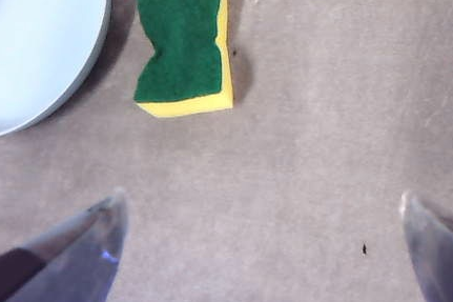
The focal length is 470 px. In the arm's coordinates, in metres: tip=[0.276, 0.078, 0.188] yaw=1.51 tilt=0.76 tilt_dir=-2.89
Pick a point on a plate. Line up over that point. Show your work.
Plate: at (17, 15)
Spot straight below the gripper: (345, 247)
Gap right in the picture ~ -0.277 m
Gap up in the picture ~ 0.201 m
Picture right, in the arm's axes = (cos(yaw), sin(yaw)) = (cos(1.51), sin(1.51)) = (0.061, 0.998)
Picture up, in the arm's axes = (-sin(yaw), cos(yaw)) = (-0.998, 0.061)
Move = gap right * picture right + gap up * picture up = -0.277 * (0.061, 0.998) + 0.201 * (-0.998, 0.061) = (-0.217, -0.264) m
Goal = tip + move = (0.276, 0.078) + (-0.217, -0.264) = (0.059, -0.186) m
Length of the move = sqrt((-0.217)**2 + (-0.264)**2) = 0.342 m
Already lined up (within 0.02 m)? 0.342 >= 0.02, so no
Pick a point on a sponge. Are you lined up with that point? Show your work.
Sponge: at (185, 80)
Spot straight below the gripper: (345, 247)
Gap right in the picture ~ -0.096 m
Gap up in the picture ~ 0.106 m
Picture right, in the arm's axes = (cos(yaw), sin(yaw)) = (cos(1.51), sin(1.51)) = (0.061, 0.998)
Picture up, in the arm's axes = (-sin(yaw), cos(yaw)) = (-0.998, 0.061)
Move = gap right * picture right + gap up * picture up = -0.096 * (0.061, 0.998) + 0.106 * (-0.998, 0.061) = (-0.112, -0.089) m
Goal = tip + move = (0.276, 0.078) + (-0.112, -0.089) = (0.164, -0.011) m
Length of the move = sqrt((-0.112)**2 + (-0.089)**2) = 0.143 m
Lined up (within 0.02 m)? 0.143 >= 0.02, so no
